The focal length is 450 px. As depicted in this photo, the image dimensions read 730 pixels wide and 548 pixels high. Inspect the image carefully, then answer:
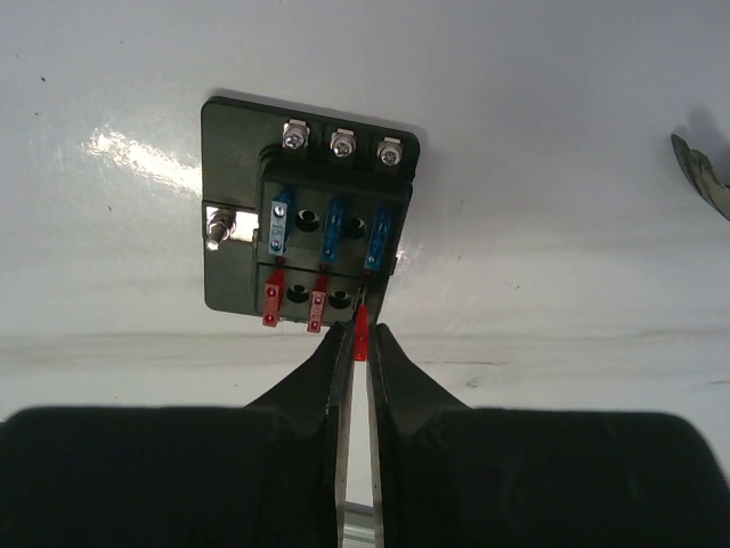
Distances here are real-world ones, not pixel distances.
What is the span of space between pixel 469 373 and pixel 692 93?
139 millimetres

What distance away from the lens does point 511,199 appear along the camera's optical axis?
160 millimetres

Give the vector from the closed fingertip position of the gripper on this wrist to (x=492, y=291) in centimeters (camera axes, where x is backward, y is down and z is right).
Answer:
(-3.6, -1.2, 5.7)

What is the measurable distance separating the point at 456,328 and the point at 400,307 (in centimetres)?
2.8

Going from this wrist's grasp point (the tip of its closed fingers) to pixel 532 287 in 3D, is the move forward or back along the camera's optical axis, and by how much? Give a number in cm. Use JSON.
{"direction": "forward", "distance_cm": 3.4}

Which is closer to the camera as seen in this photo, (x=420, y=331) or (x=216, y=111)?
(x=216, y=111)

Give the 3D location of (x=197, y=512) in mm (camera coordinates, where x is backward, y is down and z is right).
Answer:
(-29, 15, -11)

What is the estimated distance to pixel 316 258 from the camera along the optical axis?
0.496ft

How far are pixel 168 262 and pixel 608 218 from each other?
169 mm

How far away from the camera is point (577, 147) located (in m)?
0.149

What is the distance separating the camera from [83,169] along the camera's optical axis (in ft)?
0.506

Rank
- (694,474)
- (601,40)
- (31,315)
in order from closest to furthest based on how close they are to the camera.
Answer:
(694,474) → (601,40) → (31,315)

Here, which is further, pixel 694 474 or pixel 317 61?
pixel 317 61

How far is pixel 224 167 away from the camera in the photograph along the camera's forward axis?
15.0 centimetres

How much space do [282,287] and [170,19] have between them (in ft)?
0.283

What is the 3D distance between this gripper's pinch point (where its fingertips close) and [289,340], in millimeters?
61

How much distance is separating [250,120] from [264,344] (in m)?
0.102

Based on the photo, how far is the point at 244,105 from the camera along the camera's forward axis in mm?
139

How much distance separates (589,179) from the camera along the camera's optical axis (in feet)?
0.510

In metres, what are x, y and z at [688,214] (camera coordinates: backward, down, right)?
(-0.163, -0.023, 0.118)

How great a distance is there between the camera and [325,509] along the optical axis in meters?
0.060

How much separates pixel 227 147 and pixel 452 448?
13.7 centimetres

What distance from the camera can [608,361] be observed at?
20.8cm

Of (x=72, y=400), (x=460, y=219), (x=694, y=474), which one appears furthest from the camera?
(x=72, y=400)

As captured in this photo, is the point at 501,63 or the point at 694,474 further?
the point at 501,63

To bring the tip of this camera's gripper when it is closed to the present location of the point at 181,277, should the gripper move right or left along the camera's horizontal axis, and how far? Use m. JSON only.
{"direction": "left", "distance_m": 0.070}

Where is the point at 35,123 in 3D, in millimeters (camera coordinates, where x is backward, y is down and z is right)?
(-145, -50, -109)
